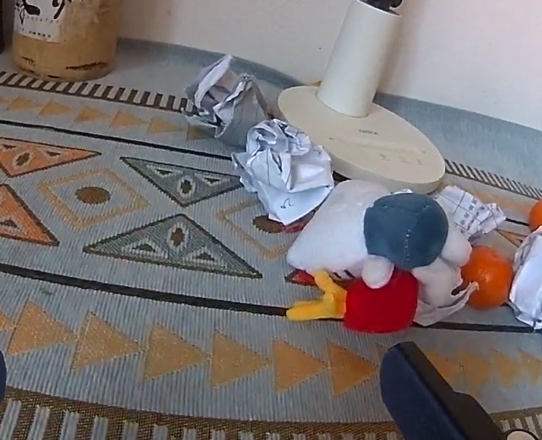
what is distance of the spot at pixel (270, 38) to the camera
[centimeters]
42.3 cm
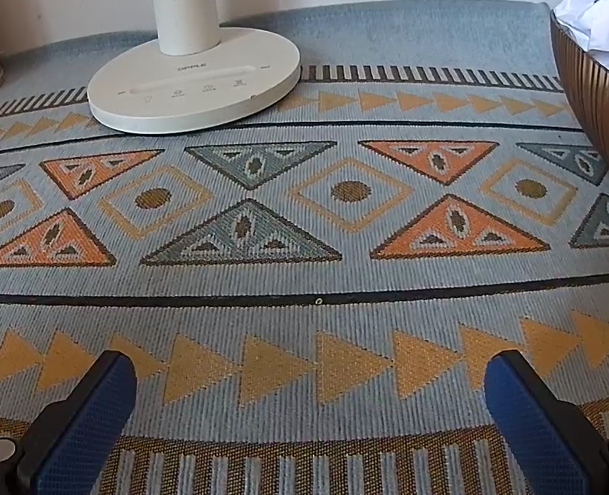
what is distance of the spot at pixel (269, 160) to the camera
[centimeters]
23.7 cm
